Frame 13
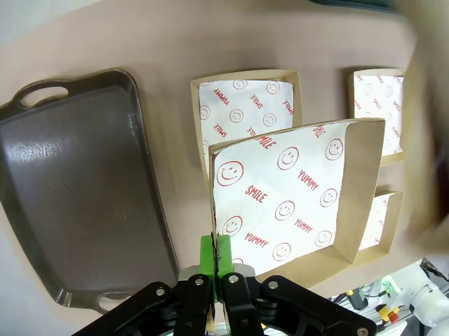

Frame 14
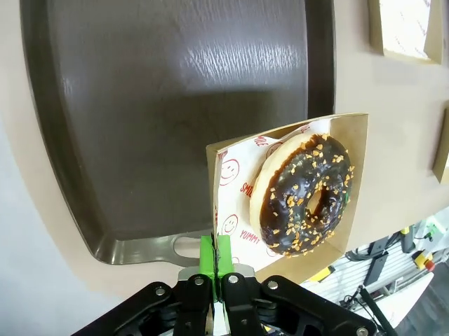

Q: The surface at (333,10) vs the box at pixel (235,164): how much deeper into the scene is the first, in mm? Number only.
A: 43
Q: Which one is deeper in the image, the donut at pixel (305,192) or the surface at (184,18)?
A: surface at (184,18)
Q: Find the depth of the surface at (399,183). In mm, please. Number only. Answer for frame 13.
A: 395
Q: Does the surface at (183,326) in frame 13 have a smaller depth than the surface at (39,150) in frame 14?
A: yes
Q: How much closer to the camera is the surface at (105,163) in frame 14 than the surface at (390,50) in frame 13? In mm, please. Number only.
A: 65
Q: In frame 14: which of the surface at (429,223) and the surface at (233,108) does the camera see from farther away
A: surface at (429,223)
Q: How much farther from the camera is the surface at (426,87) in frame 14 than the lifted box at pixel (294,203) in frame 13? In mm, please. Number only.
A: 107
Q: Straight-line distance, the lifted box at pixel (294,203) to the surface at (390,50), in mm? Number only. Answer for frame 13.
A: 337
